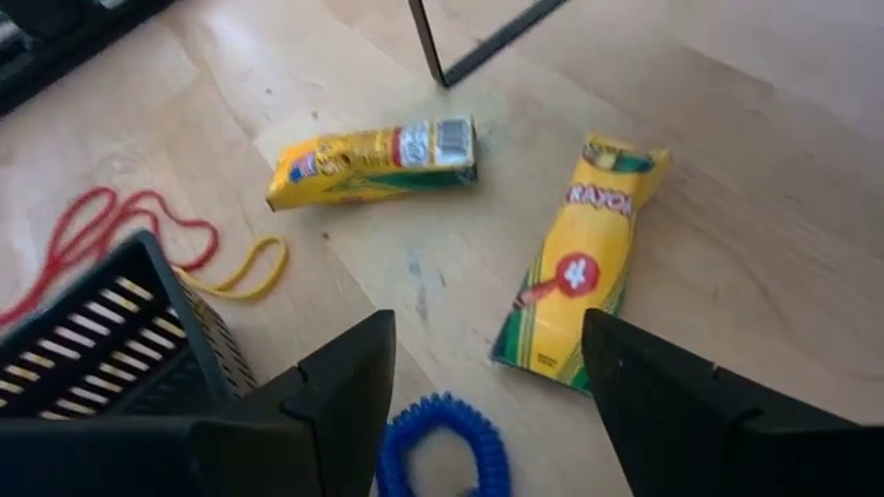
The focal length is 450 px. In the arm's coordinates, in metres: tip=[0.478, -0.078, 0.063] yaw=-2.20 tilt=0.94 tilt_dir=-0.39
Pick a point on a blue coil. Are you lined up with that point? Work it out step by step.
Blue coil: at (439, 445)
Going straight down, the gripper lands at: (525, 385)
Gap right in the image: about -0.031 m
Gap up in the image: about -0.019 m
Image right, in the arm's axes = (cos(yaw), sin(yaw)) = (cos(-2.20), sin(-2.20)) = (-0.589, -0.808)
Image up, in the arm's axes = (-sin(yaw), cos(yaw)) = (0.808, -0.589)
Move = gap right * image right + gap up * image up = -0.031 * (-0.589, -0.808) + (-0.019) * (0.808, -0.589) = (0.003, 0.036) m
Target = tip + move = (0.478, -0.078) + (0.003, 0.036) = (0.481, -0.042) m
Length of the move = sqrt(0.003^2 + 0.036^2) = 0.036 m
Lined up (within 0.02 m)? 0.036 >= 0.02, so no
